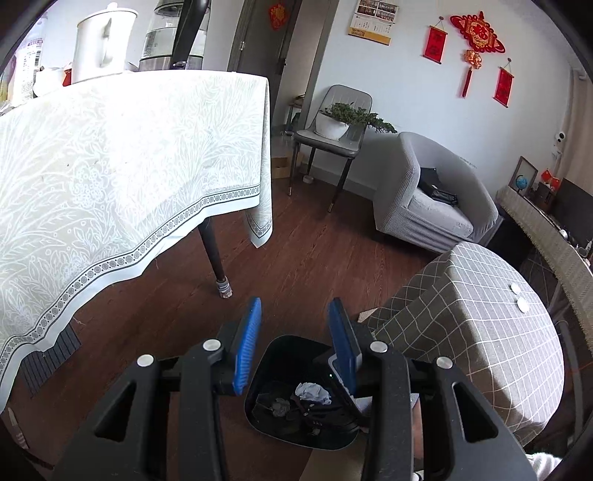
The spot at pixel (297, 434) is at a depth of 18 in.
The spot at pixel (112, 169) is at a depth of 8 in.
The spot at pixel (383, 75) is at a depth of 48 in.
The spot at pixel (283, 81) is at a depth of 88 in.
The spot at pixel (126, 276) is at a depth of 11 in.
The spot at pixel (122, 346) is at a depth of 21 in.
